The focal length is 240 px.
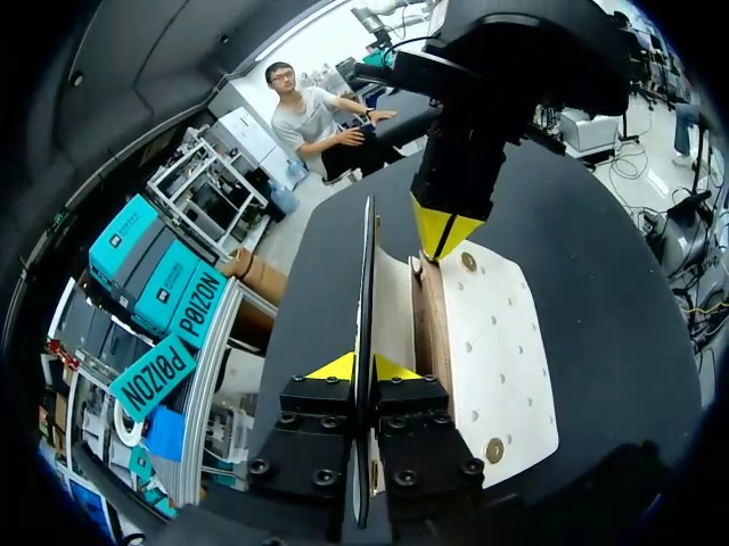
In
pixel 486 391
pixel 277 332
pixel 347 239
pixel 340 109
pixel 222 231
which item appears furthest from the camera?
pixel 222 231

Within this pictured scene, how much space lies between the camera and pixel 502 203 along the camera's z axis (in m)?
0.339

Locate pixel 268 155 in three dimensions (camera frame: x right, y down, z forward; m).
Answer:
(-1.740, -2.090, 3.773)

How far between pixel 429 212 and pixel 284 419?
0.407 feet

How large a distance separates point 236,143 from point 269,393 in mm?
4268

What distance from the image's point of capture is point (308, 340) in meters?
0.411

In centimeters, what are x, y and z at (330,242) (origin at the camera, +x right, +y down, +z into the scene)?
(-7.9, -6.5, 56.7)

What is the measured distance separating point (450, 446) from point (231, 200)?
368.6 centimetres

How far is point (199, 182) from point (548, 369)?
3709 millimetres

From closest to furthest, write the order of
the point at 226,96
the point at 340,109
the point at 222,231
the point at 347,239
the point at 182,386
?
1. the point at 347,239
2. the point at 182,386
3. the point at 340,109
4. the point at 222,231
5. the point at 226,96

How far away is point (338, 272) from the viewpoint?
0.479 metres

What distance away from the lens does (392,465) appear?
1.93 inches

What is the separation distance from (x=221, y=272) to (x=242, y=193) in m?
2.799

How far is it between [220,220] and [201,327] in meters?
2.550

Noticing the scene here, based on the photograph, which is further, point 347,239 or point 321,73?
point 321,73

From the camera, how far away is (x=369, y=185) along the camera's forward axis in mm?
634

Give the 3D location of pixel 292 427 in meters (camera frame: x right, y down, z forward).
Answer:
(-0.024, 0.053, 0.066)

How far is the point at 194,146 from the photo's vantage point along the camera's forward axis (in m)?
2.679

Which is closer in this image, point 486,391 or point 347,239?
point 486,391

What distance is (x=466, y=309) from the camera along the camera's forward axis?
0.157 metres

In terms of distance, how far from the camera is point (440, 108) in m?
0.096

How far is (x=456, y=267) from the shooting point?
0.177 metres

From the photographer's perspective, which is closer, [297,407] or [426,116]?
[297,407]
